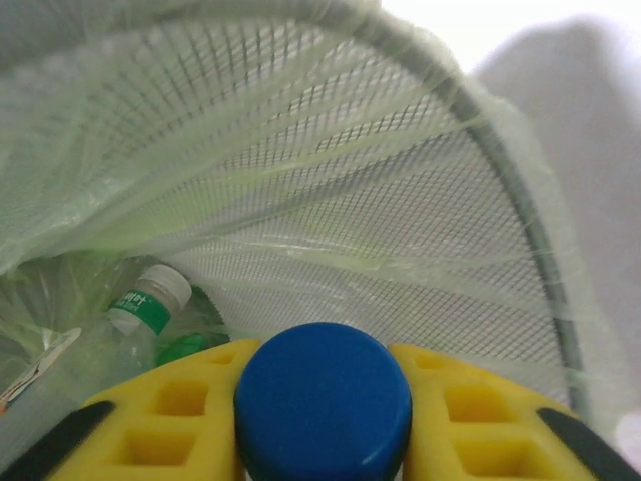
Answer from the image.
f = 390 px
What's the straight-line gap from fingertip to the blue cap at x=324, y=405?
~34 mm
